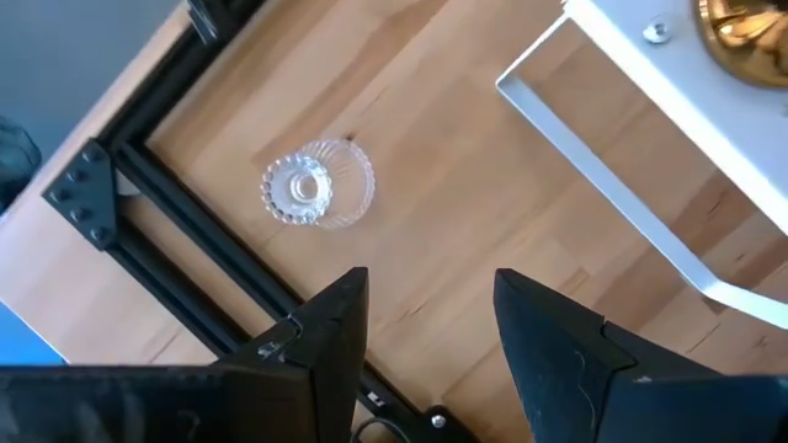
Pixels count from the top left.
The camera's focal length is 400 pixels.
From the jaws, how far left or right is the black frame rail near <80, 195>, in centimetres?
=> 24.5 centimetres left, approximately.
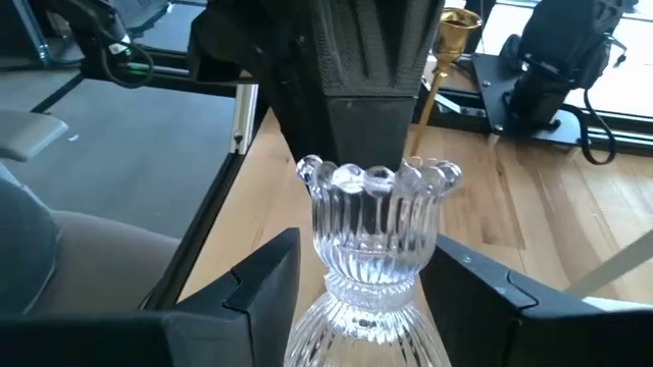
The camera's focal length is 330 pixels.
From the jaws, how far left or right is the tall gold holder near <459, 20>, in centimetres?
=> 8.1 centimetres right, approximately.
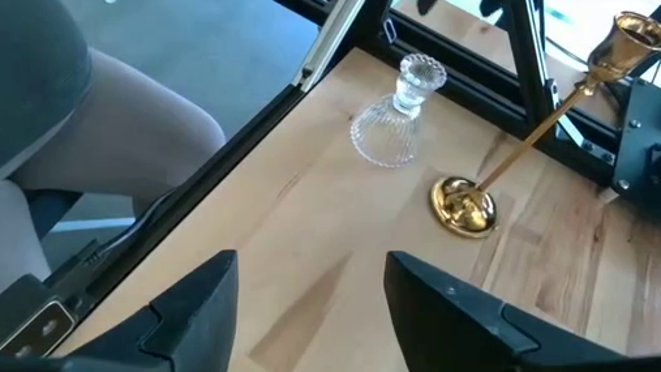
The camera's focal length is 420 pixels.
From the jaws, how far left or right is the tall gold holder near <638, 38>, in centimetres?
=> 18.9 centimetres right, approximately.
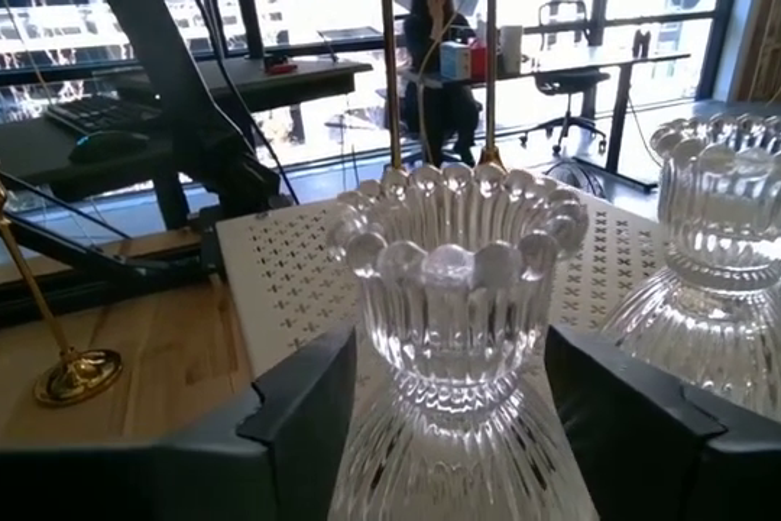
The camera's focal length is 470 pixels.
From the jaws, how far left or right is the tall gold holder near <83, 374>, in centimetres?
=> 29.7 centimetres left, approximately.
